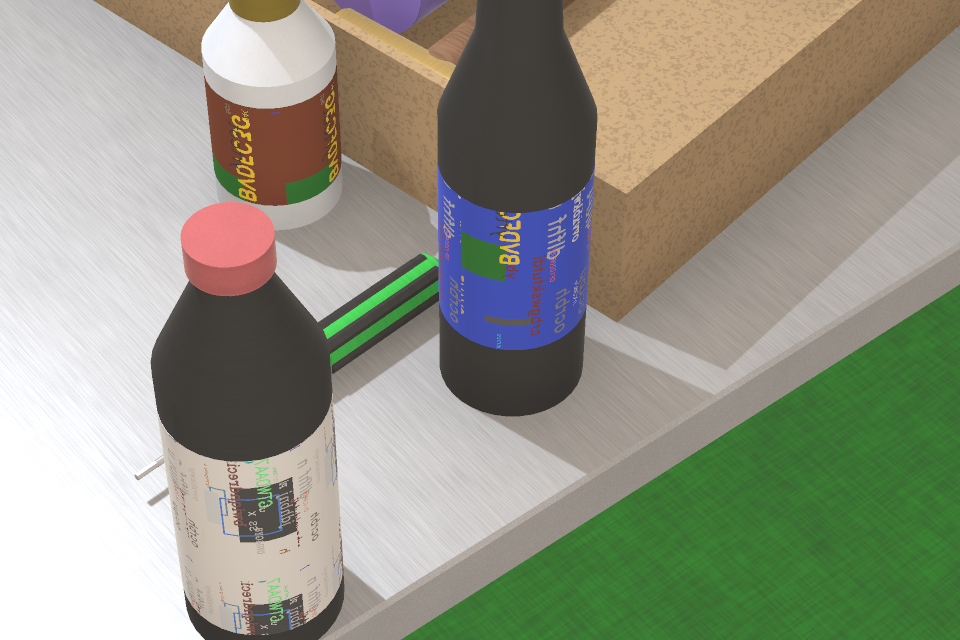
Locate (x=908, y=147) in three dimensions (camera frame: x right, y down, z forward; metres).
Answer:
(0.197, -0.079, 1.033)

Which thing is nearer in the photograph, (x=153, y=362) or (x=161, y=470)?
(x=153, y=362)

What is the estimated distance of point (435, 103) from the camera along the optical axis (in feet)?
3.133

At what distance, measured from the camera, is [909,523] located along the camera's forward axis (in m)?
1.915

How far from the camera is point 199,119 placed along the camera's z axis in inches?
41.06

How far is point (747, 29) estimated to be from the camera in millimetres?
1086

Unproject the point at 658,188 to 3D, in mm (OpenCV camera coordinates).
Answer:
(73, -54, 921)

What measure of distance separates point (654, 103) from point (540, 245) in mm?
220

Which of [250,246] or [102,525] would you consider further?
[102,525]

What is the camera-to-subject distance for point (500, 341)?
0.886 metres

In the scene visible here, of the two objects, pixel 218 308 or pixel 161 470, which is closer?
pixel 218 308

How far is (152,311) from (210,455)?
217mm

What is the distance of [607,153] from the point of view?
3.360ft

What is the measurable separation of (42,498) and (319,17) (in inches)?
9.19

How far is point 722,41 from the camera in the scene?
108.0 cm

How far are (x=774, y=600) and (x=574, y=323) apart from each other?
1011mm

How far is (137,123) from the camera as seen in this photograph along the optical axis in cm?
104.1

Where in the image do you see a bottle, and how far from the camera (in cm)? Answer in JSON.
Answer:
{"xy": [248, 438], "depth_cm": 74.4}
